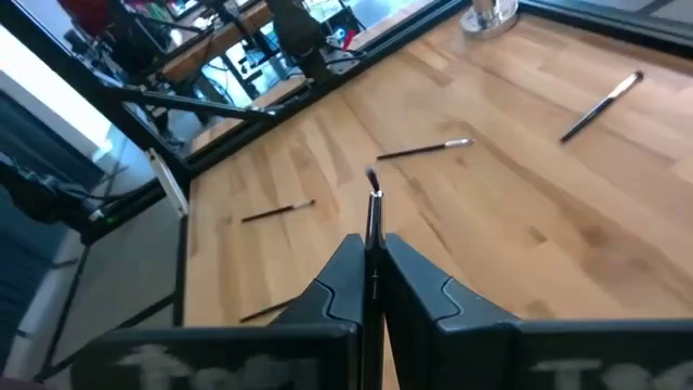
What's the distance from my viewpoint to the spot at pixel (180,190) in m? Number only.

0.73

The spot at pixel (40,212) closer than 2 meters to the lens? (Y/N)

Y.

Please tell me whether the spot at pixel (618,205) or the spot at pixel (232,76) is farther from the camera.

spot at pixel (232,76)

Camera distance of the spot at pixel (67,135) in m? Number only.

3.24

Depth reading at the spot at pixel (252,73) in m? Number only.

2.82

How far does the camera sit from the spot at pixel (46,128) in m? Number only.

3.05

